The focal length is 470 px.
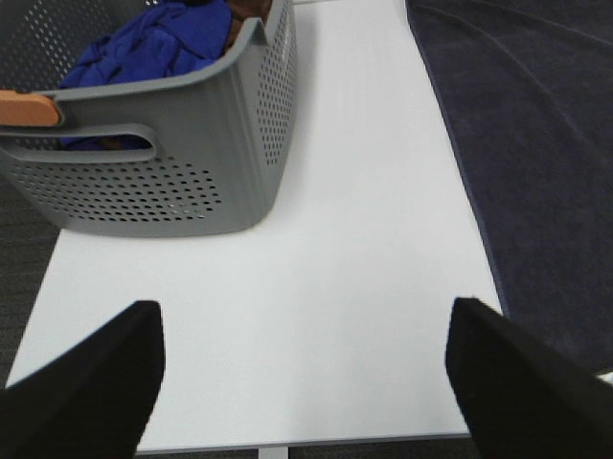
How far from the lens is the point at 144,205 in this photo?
421 millimetres

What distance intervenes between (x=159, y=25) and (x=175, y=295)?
1.071ft

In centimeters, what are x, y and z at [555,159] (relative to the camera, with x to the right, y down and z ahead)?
(24.8, -4.9, 47.3)

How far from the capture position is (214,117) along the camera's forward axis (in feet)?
1.112

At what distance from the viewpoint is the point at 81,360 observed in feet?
0.284

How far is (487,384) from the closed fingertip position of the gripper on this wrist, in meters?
0.044

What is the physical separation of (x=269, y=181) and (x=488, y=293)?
0.218 metres

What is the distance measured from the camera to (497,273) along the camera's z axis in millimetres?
404

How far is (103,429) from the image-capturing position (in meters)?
0.088

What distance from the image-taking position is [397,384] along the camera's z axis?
35.7 centimetres

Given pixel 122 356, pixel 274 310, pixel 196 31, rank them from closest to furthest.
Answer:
1. pixel 122 356
2. pixel 274 310
3. pixel 196 31

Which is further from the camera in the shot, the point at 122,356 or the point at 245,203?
the point at 245,203

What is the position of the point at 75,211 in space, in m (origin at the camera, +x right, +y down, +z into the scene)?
(-0.215, 0.003, 0.445)

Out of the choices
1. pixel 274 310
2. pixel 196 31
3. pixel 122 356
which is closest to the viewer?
pixel 122 356

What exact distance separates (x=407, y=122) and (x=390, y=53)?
5.20 inches

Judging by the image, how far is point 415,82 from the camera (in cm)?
56.8

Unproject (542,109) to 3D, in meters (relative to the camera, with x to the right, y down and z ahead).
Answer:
(0.258, -0.108, 0.517)

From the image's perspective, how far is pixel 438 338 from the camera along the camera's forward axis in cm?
37.5

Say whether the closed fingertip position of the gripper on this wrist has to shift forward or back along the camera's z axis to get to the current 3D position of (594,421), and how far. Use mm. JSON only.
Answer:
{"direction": "back", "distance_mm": 53}

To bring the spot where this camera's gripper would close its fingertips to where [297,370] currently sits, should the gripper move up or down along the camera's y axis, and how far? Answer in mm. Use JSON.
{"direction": "down", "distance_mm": 95}

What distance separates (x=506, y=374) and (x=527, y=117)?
1.588 ft

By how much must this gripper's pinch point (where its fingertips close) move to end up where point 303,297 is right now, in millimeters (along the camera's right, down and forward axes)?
(-1, 46, 289)

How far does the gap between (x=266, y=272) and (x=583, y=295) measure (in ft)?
0.863

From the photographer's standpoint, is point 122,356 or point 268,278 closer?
point 122,356

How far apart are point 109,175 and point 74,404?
1.105ft

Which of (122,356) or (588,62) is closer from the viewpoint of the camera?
(122,356)

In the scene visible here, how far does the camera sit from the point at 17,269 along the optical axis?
1.466 m
